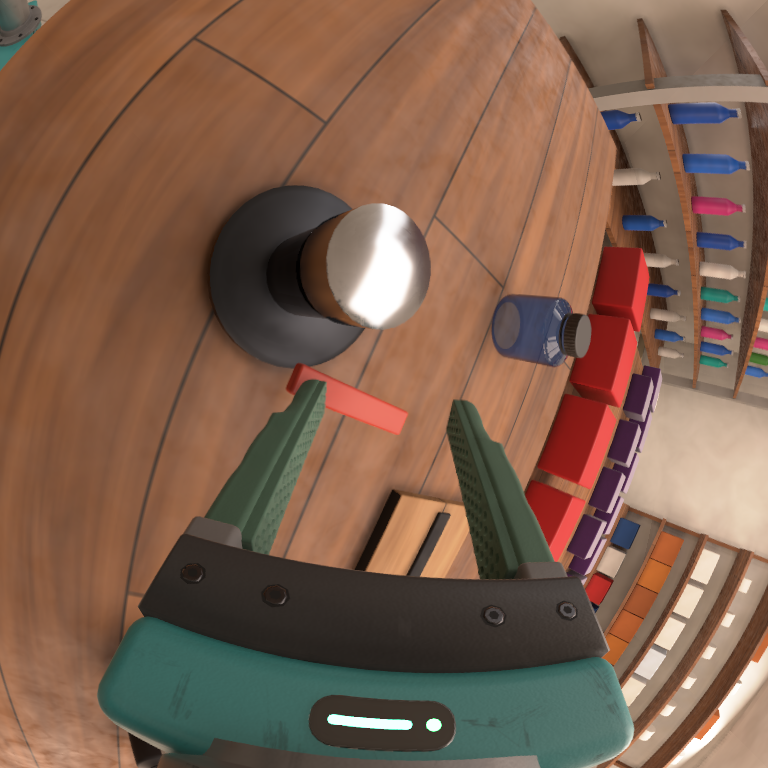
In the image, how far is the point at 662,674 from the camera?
1.926m

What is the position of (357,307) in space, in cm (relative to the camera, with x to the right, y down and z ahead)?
(-1.1, -3.1, 14.3)

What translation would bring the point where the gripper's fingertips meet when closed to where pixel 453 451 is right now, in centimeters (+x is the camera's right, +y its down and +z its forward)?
(2.7, 1.8, -2.2)

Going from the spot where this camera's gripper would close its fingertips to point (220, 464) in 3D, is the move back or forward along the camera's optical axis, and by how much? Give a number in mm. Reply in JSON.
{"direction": "forward", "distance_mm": 48}

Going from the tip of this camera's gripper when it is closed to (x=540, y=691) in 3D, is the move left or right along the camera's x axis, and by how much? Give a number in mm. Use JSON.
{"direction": "right", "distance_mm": 21}

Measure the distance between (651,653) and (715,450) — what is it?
6.911 feet

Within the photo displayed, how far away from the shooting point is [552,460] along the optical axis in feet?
3.325

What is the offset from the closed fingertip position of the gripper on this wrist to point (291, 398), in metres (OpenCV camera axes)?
(-0.065, 0.000, 0.071)

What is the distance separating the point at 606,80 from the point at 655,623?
448.0 cm

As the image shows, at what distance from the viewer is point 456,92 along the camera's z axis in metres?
0.264

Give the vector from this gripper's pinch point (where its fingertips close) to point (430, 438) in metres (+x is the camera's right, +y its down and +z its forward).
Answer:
(0.042, 0.041, 0.165)

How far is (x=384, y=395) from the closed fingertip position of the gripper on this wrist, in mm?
120

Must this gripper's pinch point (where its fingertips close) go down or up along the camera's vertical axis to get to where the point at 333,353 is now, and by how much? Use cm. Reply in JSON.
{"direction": "up", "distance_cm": 3.1}

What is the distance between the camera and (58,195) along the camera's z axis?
11.9 centimetres

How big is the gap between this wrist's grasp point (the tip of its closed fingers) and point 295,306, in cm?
7.5

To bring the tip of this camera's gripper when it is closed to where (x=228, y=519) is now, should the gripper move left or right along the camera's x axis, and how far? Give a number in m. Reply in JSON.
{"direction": "left", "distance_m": 0.039}

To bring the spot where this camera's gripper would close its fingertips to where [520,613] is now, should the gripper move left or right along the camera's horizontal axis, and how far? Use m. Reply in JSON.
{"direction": "right", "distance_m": 0.022}

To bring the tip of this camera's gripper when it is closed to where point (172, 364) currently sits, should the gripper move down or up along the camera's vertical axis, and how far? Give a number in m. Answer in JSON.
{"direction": "up", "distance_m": 0.022}

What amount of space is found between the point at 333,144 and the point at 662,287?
2619 mm

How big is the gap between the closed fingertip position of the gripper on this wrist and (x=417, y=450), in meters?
0.168
